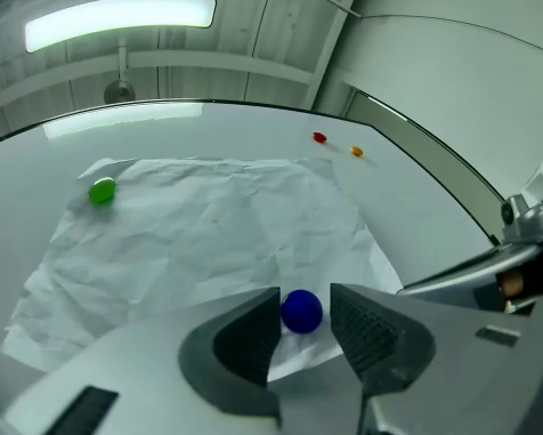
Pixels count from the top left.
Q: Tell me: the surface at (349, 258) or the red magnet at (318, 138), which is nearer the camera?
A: The surface at (349, 258) is closer to the camera.
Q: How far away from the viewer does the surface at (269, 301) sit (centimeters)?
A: Approximately 10.3 cm.
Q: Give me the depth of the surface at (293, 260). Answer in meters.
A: That's 0.138 m.
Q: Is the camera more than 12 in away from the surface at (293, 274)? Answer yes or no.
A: No.
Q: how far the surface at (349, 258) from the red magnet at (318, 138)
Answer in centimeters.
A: It's about 24.5 cm.
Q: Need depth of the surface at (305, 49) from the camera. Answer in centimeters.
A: About 109.4 cm from the camera.
